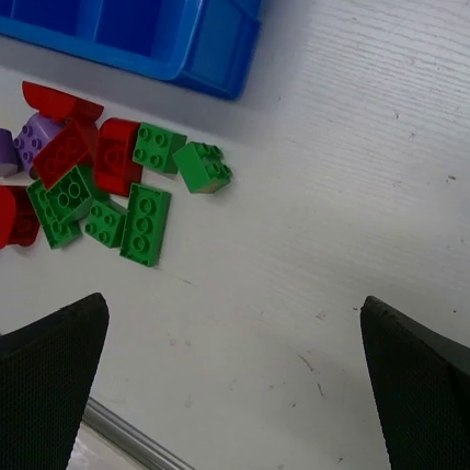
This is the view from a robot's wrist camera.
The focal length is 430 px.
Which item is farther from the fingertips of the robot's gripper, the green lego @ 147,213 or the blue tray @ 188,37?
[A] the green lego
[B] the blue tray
[A] the green lego
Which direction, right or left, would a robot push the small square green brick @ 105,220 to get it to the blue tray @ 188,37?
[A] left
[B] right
[B] right
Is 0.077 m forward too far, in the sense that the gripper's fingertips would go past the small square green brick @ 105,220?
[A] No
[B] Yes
[A] No
